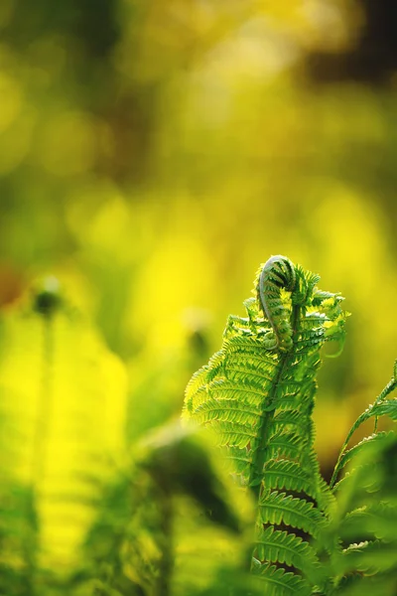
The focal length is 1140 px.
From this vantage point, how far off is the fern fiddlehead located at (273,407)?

Roughly 0.879 meters from the viewpoint.

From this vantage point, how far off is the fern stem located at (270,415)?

Roughly 0.890 meters from the viewpoint.

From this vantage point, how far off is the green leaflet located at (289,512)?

Roughly 0.869 meters from the viewpoint.

